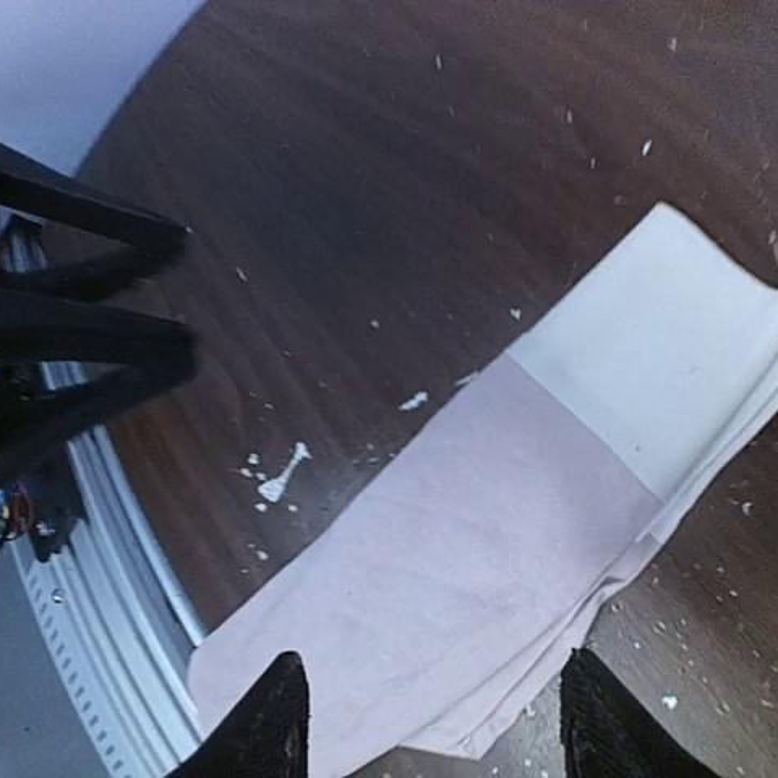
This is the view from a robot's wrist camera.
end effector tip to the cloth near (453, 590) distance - 9.5 centimeters
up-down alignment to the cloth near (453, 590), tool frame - 5.3 centimeters down
